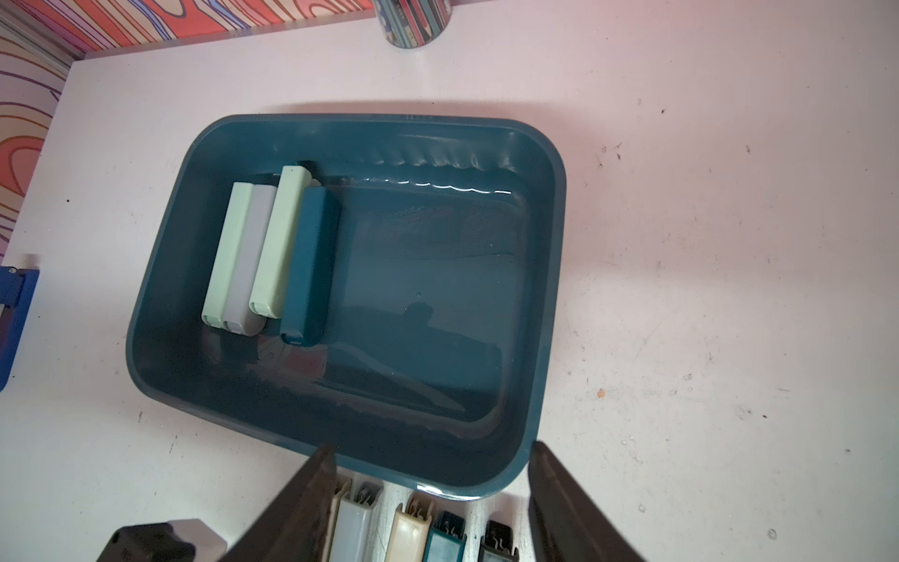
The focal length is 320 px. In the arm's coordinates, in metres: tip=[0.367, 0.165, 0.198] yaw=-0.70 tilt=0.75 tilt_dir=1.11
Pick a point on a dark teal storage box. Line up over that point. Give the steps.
Dark teal storage box: pixel (416, 387)
Where the gripper would land: (483, 403)
Gap right in the picture ≈ -0.059 m
Gap up in the picture ≈ 0.011 m
Picture right, in the arm's axes = (cos(yaw), sin(yaw)) = (cos(-0.70), sin(-0.70)) = (0.765, -0.644)
Picture up, in the arm's axes = (-sin(yaw), cos(yaw)) = (0.644, 0.765)
Move = gap right × picture right + gap up × picture up = -0.059 × (0.765, -0.644) + 0.011 × (0.644, 0.765) = (-0.038, 0.046) m
Target = tip + move = (0.367, 0.165) + (-0.038, 0.046) = (0.329, 0.211) m
Length of the move = √((-0.038)² + 0.046²) = 0.060 m
Lined up already (within 0.02 m)? 0.060 ≥ 0.02, so no
